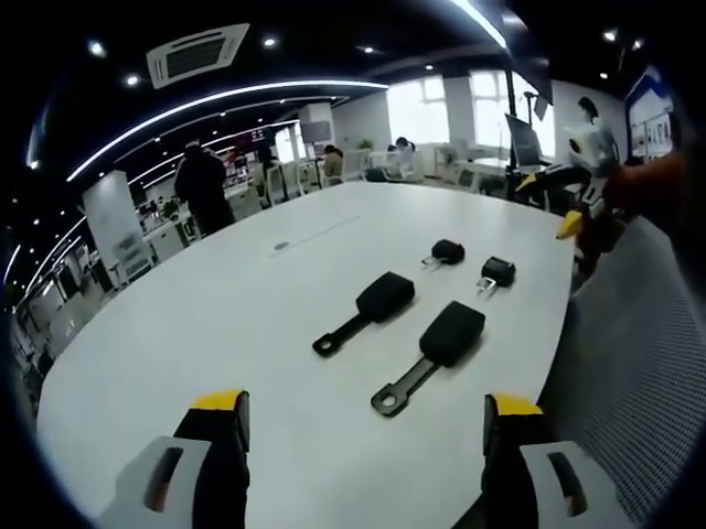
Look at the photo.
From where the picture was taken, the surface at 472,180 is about 2.1 m away.
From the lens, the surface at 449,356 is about 0.2 m away.
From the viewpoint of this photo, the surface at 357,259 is 0.4 m away.
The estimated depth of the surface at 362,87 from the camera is 4.1 m.
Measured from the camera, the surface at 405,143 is 3.7 m away.
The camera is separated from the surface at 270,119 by 4.9 m.
